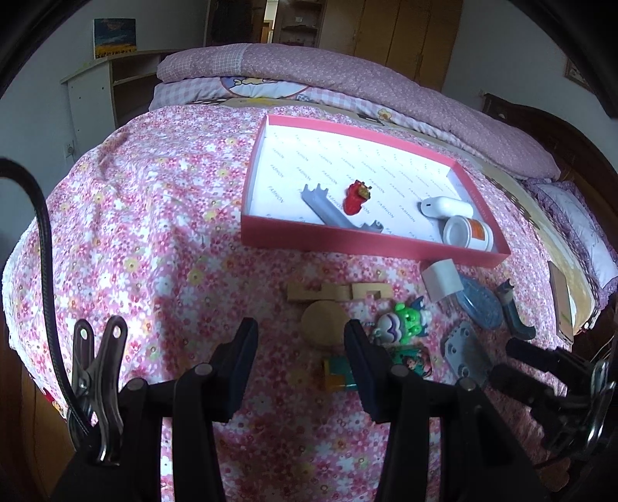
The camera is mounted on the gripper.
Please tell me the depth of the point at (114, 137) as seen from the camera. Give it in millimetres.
231 mm
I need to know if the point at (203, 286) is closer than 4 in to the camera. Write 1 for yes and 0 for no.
0
